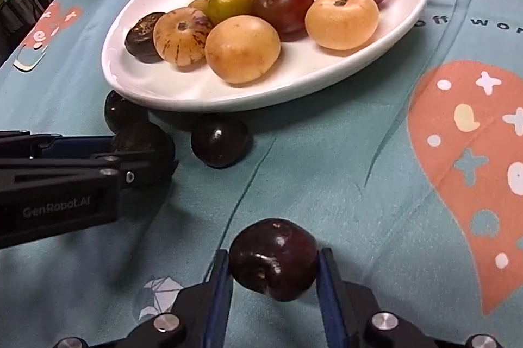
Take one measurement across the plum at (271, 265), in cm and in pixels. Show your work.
True size ≈ 2.9 cm
Edge pixels: (260, 293), (289, 221)
Size in pixels = √((289 − 260)² + (293 − 221)²) = 78 px
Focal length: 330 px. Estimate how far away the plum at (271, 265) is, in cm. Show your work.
Depth = focal length × true size / size in pixels = 330 × 2.9 / 78 = 12.3 cm
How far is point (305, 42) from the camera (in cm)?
20.8
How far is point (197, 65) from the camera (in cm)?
22.3
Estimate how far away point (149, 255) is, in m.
0.169
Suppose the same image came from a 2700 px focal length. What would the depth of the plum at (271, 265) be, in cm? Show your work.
Depth = focal length × true size / size in pixels = 2700 × 2.9 / 78 = 100.4 cm
